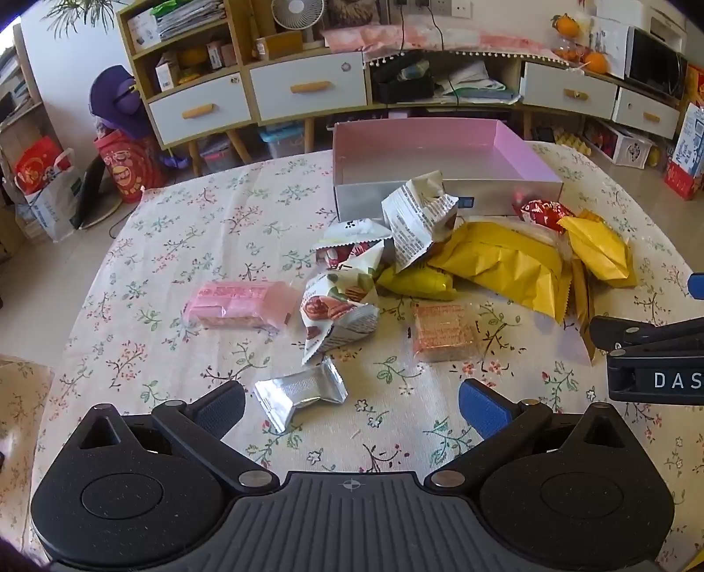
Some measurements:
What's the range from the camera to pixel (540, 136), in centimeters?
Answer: Close to 90.3 cm.
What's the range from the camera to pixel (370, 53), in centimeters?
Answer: Close to 81.0 cm.
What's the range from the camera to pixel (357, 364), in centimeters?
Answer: Close to 23.6 cm.
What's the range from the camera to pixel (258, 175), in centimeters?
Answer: Close to 44.3 cm.
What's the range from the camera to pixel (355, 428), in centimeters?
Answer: Close to 20.5 cm.
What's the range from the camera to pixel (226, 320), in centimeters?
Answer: Close to 26.1 cm.
